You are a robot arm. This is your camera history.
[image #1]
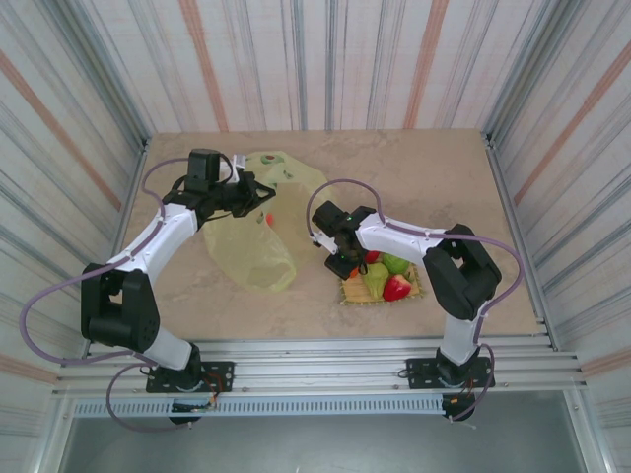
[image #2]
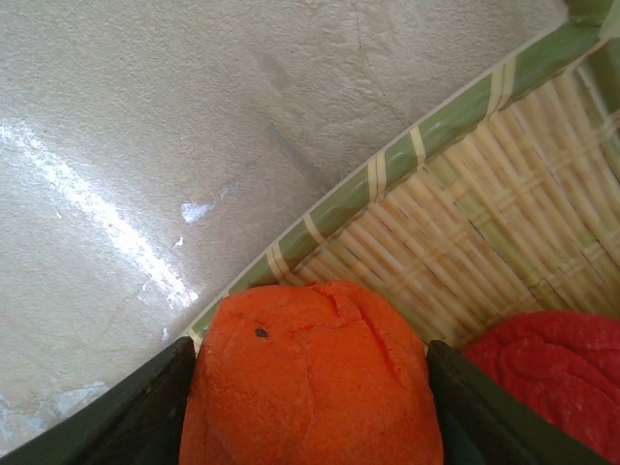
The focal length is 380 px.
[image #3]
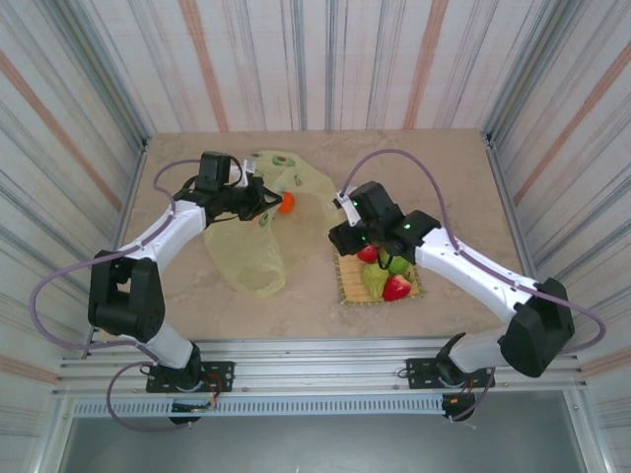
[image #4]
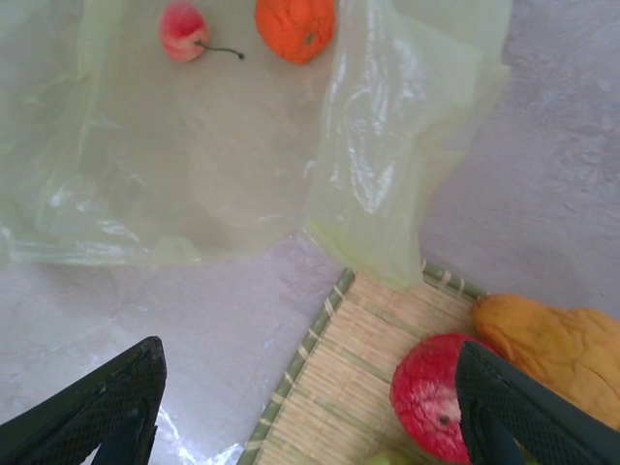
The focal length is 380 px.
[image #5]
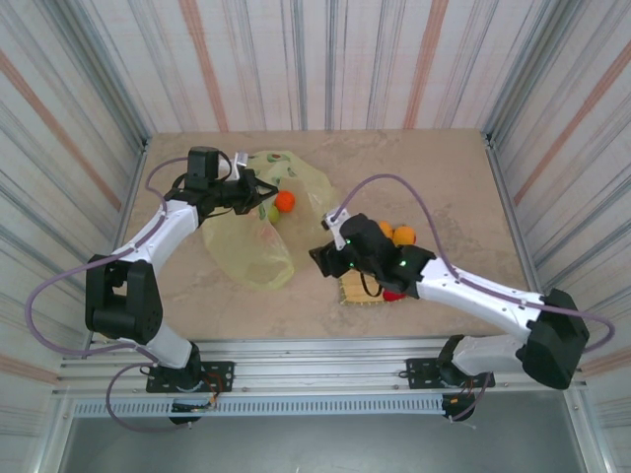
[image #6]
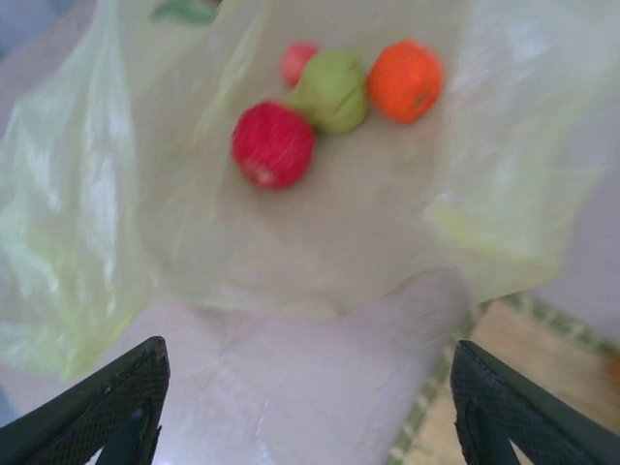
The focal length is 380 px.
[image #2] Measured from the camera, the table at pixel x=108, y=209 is 0.104 meters away.
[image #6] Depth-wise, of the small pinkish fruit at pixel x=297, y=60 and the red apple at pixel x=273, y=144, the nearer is the red apple.
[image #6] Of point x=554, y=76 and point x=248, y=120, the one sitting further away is point x=554, y=76.
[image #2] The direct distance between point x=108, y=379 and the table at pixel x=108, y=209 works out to 0.057 meters.
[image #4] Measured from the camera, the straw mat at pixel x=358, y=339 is 0.251 meters away.
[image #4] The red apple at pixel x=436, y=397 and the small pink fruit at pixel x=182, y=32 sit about 0.299 meters from each other.
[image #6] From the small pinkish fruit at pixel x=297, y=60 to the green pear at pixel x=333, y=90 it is 0.065 meters.
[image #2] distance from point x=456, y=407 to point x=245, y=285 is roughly 0.058 meters
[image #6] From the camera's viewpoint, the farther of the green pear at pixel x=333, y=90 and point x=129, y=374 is the green pear at pixel x=333, y=90.
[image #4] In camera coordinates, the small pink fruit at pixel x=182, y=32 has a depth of 0.288 meters.
